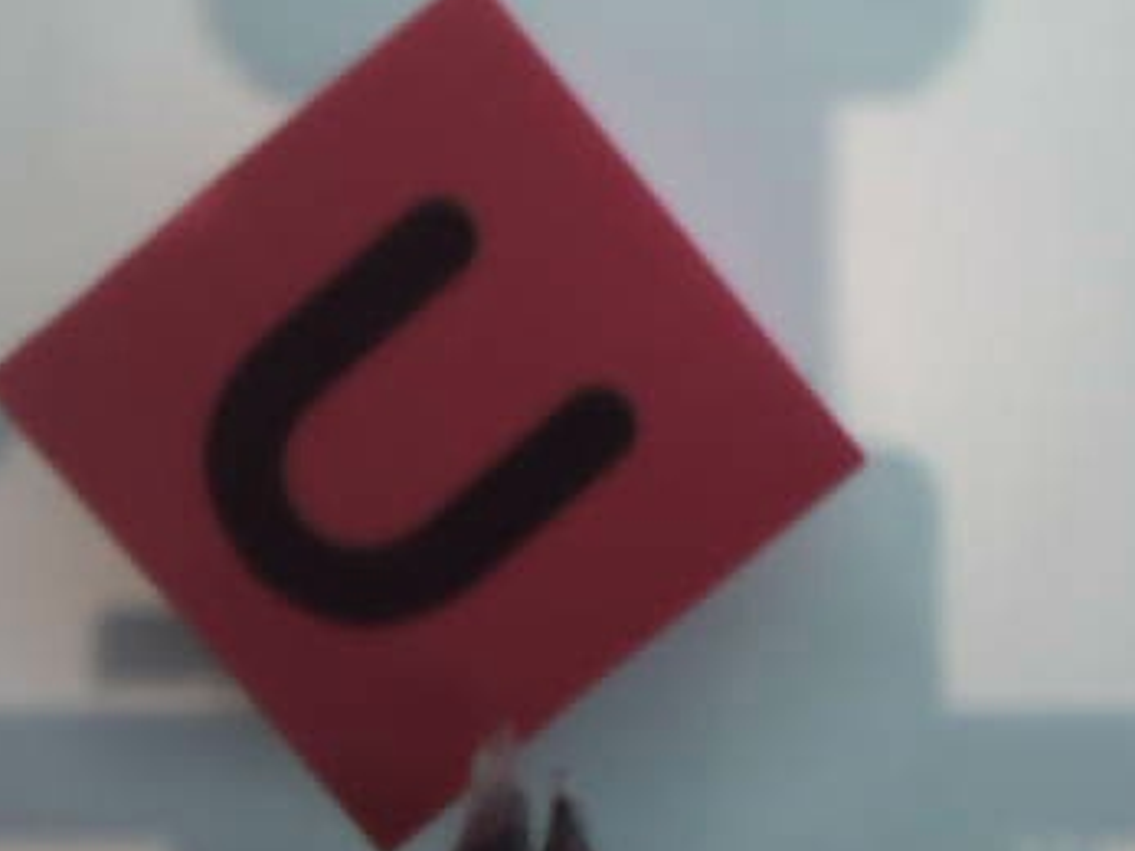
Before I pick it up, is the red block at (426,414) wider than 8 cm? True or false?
false
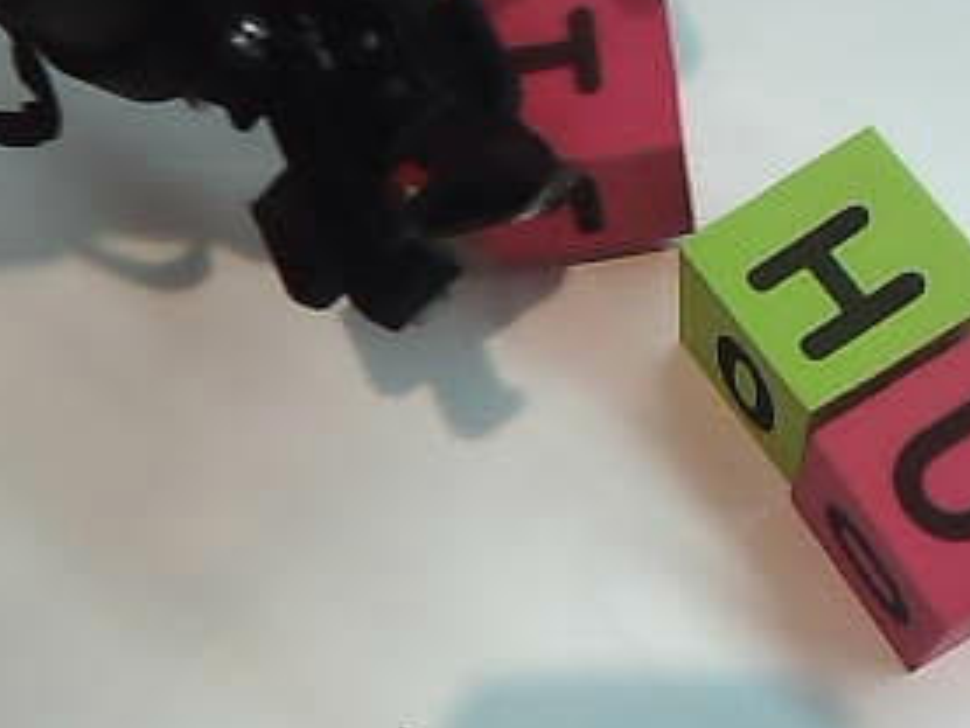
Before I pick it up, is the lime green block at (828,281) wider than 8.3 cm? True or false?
false
